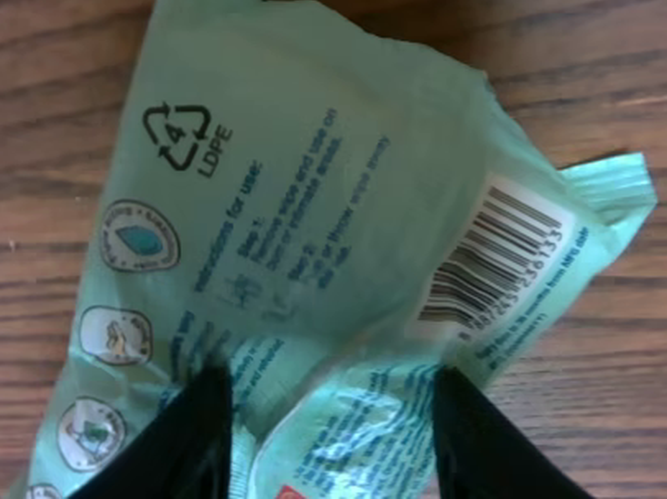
Straight-line range from the fingertips to the green packet: 0.033 metres.
